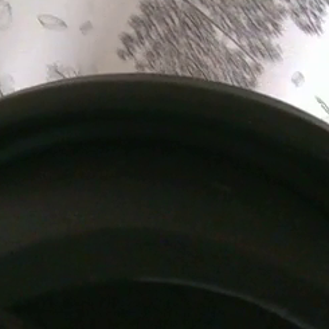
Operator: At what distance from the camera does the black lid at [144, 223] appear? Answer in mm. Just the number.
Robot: 52
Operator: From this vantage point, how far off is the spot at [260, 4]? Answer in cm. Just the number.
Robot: 16.6
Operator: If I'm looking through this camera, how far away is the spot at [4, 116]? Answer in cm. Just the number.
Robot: 6.3
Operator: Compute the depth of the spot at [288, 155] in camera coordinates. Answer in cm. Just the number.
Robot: 6.6
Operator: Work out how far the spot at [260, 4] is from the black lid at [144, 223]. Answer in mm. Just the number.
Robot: 132
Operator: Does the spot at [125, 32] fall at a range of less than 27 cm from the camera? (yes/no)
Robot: yes
